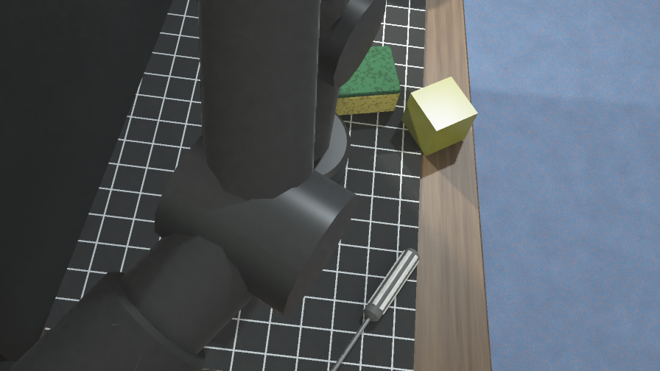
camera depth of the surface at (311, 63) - 31.3 centimeters
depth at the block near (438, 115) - 64.6 centimeters
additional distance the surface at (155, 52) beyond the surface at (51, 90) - 21.9 centimeters
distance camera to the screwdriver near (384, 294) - 59.2 centimeters
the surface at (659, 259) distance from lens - 153.8 centimeters
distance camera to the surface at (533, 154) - 163.6 centimeters
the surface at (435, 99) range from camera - 65.5 centimeters
